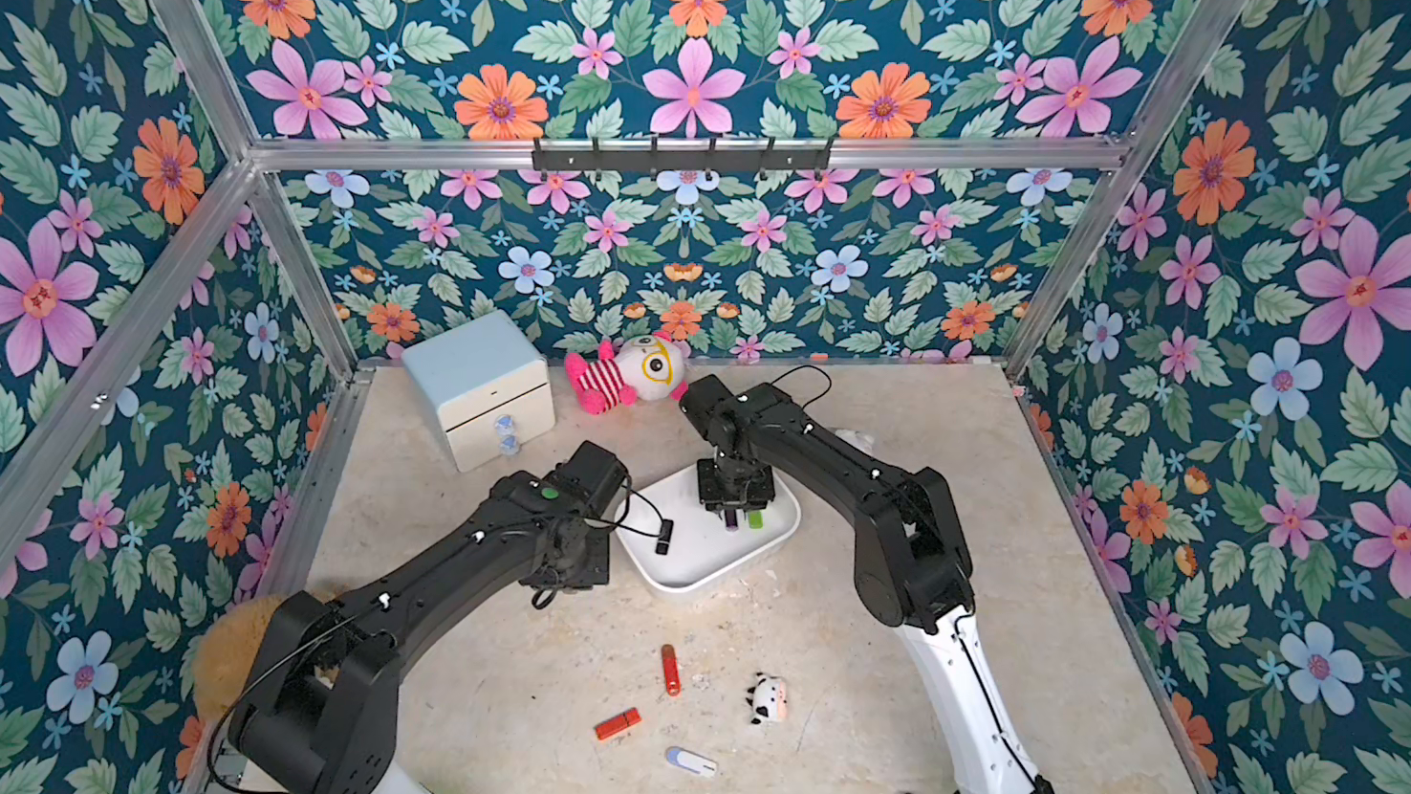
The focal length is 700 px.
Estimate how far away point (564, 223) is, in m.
1.06
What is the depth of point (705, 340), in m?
1.24
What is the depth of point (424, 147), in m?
0.95
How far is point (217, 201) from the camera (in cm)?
87.4
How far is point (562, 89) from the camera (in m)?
0.90
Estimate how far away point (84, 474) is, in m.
0.72
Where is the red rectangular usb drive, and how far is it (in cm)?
(628, 718), 85.0 cm
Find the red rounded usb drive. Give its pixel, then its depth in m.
(668, 652), 0.900 m
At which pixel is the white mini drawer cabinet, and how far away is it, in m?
(489, 389), 1.007 m
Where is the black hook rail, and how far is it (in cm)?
(766, 158), 94.3 cm
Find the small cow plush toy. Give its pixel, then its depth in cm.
(767, 695), 84.7 cm
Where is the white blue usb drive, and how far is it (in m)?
(676, 754), 0.823 m
